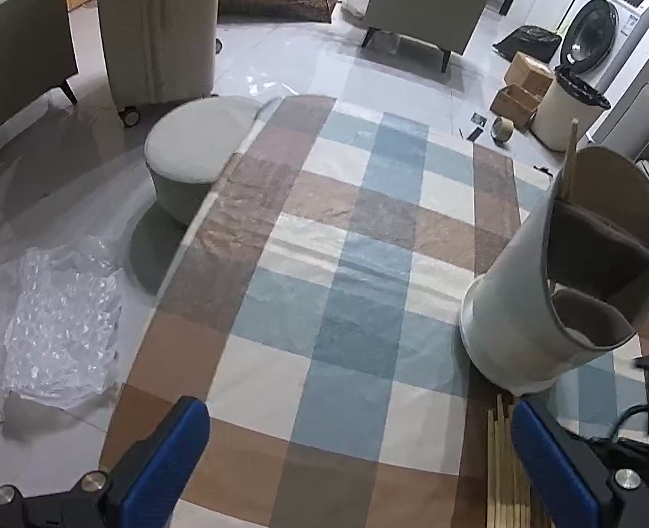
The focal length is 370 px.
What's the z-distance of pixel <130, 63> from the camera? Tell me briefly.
Close to 74cm.

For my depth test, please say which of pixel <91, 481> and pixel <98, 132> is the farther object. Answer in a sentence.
I'd go with pixel <98, 132>.

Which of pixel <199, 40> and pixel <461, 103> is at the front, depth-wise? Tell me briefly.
Should be pixel <199, 40>.

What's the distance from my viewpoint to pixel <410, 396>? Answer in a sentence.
It's about 26cm away.

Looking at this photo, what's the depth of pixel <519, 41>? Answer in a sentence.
That's 156cm.

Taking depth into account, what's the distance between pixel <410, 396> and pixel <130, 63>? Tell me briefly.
Around 96cm, point to point.

